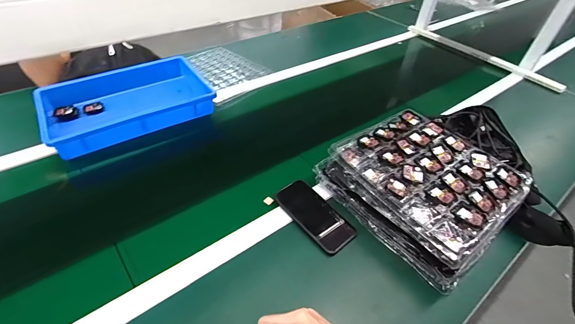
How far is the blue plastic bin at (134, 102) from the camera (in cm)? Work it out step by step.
Edges: (39, 133), (214, 90)
Real size ≈ 45.7 cm
Apparent size = sqrt((214 - 39)^2 + (133 - 90)^2) = 180 px
Focal length ≈ 300 px
Distance = focal length * real size / apparent size = 300 * 45.7 / 180 = 76.2 cm
